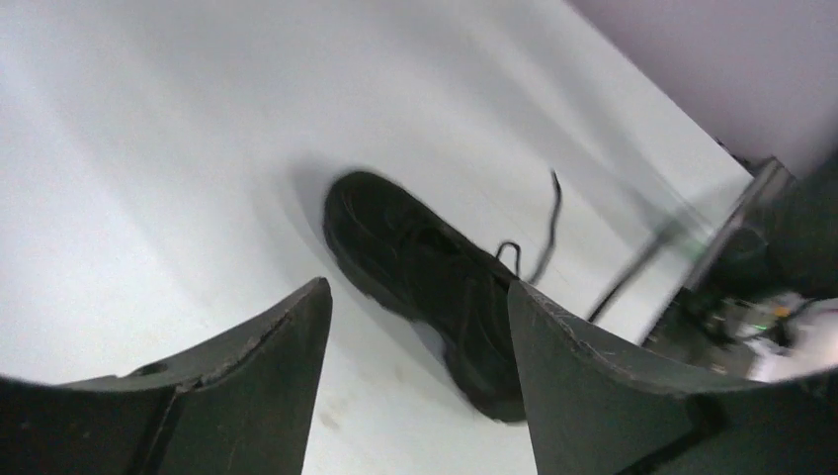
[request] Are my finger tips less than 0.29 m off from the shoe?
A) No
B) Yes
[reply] B) Yes
